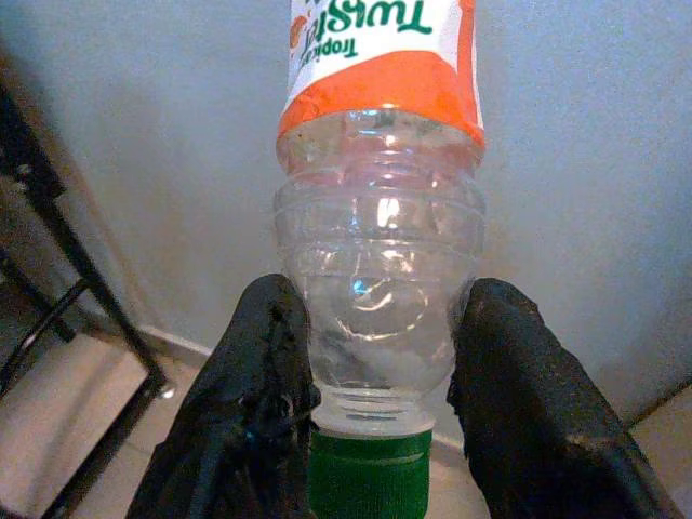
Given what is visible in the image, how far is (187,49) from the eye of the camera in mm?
425

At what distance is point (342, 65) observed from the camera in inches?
3.75

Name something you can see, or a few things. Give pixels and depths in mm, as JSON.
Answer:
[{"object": "plastic bottle", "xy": [380, 207], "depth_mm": 89}]

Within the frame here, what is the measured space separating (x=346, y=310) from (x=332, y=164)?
0.031 meters

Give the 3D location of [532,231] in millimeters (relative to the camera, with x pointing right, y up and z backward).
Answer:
(182, 22, -427)

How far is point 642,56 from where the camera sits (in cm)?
29.6

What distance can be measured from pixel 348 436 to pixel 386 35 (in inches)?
3.36

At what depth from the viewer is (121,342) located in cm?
93.9

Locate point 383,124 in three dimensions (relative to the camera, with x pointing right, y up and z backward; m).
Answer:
(0.008, 0.027, -0.091)

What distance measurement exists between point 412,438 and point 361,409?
0.012 m

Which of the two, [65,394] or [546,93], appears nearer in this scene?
[546,93]

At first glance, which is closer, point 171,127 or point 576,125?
point 576,125

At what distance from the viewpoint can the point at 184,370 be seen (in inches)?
37.00

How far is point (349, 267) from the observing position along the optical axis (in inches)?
3.53

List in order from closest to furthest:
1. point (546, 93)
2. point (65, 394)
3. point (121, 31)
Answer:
1. point (546, 93)
2. point (121, 31)
3. point (65, 394)

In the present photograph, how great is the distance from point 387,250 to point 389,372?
0.025 meters

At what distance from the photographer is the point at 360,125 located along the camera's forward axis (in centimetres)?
9.2

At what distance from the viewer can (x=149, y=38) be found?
0.433m
